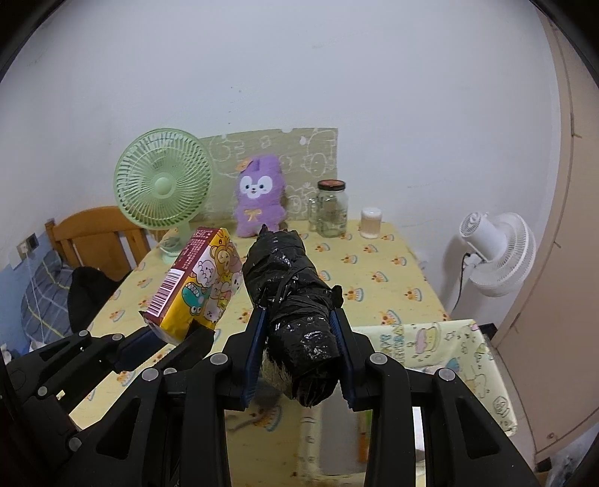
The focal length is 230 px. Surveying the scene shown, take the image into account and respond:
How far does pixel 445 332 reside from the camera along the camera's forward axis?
211 mm

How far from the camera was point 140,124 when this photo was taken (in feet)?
1.74

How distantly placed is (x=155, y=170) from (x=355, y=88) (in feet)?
1.76

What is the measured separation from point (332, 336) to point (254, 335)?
3.3 cm

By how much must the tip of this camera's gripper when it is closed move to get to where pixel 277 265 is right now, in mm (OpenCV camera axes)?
(-12, -32, -2)

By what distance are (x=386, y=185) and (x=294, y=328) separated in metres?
0.65

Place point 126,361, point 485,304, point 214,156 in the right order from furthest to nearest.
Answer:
point 485,304 > point 214,156 > point 126,361

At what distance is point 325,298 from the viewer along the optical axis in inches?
4.54

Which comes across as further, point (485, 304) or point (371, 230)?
point (485, 304)

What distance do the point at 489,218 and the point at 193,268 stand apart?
0.96 m

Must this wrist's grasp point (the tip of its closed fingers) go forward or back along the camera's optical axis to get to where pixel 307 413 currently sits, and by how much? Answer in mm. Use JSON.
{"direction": "forward", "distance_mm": 19}

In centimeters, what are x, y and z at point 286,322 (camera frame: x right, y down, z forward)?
(-0.5, 2.9, 9.9)

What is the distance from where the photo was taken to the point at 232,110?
0.53 metres

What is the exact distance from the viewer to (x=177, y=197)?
1.321ft

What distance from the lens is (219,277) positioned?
0.14 m

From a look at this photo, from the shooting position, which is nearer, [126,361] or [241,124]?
[126,361]

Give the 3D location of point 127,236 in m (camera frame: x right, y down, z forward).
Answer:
(-0.669, -0.080, 0.723)

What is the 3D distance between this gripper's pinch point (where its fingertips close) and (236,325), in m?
0.26

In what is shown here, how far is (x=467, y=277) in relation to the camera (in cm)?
60.1

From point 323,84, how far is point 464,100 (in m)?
0.46

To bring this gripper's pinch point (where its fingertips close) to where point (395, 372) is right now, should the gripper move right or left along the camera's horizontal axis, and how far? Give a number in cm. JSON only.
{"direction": "right", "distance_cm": 3.3}

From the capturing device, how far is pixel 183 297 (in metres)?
0.11

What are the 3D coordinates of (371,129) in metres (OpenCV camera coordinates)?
(0.208, -0.355, 0.551)

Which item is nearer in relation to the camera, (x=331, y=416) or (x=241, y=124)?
(x=331, y=416)

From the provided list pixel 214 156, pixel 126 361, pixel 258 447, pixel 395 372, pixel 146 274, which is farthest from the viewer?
pixel 214 156

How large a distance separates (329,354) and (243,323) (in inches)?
12.03

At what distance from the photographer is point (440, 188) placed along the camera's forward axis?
24.37 inches
